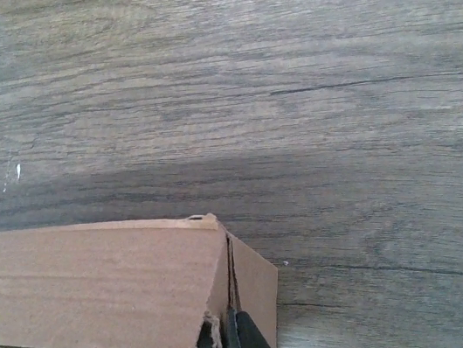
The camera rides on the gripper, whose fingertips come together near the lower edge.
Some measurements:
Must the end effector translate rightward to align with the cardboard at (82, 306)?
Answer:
no
